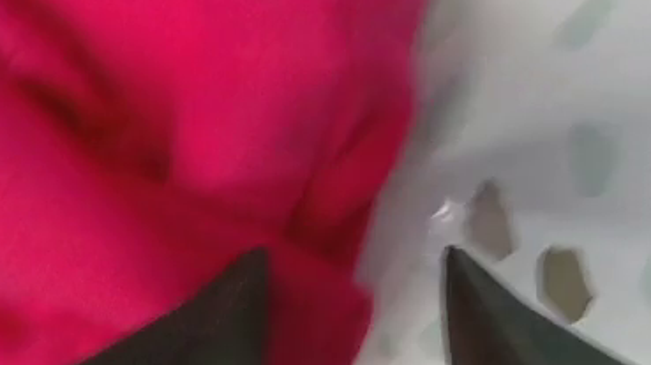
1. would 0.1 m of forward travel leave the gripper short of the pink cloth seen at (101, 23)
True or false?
false
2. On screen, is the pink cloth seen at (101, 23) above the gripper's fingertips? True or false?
true
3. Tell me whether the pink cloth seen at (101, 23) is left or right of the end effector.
left
